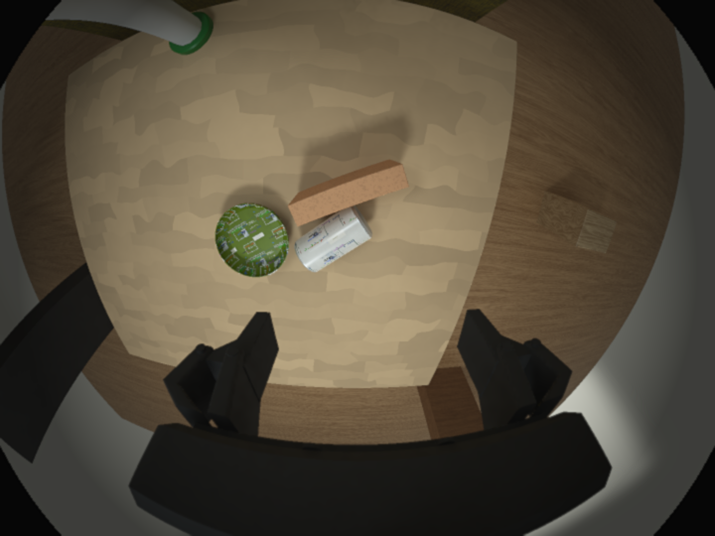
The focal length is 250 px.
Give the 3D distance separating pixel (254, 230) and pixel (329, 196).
18.8 cm
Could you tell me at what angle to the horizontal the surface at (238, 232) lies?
0 deg
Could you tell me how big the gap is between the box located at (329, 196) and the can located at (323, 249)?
1.2 cm
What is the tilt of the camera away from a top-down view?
29 deg
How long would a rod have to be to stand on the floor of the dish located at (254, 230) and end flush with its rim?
3.0 cm
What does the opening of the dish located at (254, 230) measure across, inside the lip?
14.0 cm
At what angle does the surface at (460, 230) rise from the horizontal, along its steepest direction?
0 deg
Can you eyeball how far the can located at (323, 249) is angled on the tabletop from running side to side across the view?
33 deg
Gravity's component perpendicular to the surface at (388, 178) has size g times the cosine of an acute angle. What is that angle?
0 deg
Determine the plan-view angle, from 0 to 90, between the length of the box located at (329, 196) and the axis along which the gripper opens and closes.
19 deg
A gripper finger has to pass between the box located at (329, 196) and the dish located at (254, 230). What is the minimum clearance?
4.0 cm
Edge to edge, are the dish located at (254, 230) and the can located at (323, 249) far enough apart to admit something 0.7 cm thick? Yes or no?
yes
